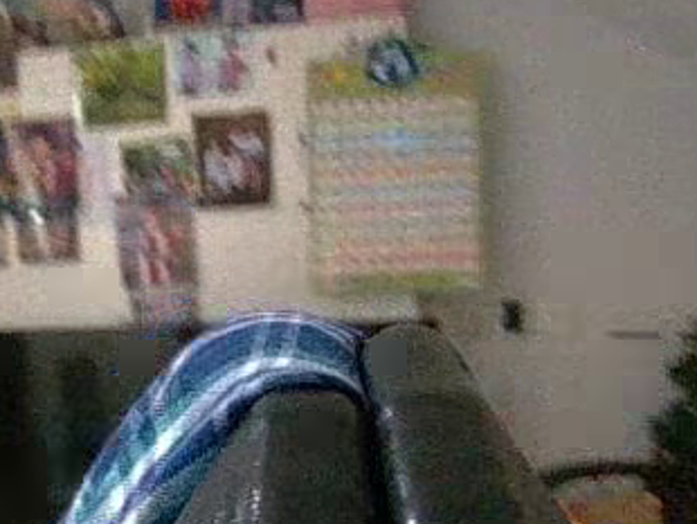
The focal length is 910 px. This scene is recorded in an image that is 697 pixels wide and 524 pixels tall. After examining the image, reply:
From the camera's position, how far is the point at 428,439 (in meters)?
0.072

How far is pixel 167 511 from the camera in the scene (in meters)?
0.088

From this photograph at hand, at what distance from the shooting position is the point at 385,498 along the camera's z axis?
7.0cm

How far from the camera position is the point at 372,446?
0.250 ft

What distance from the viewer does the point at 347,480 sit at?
0.067 m

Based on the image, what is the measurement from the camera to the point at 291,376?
7.9 centimetres
